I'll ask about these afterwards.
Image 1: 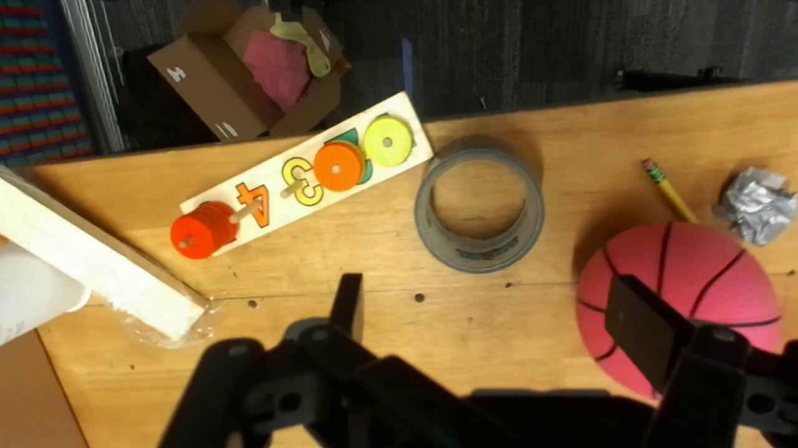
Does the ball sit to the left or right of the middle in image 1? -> Right.
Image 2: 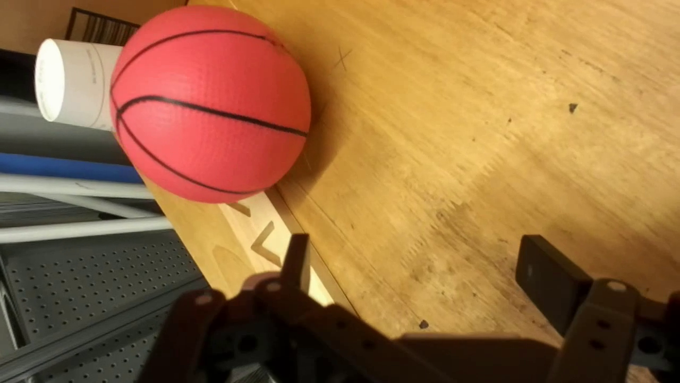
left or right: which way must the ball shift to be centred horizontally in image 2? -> Right.
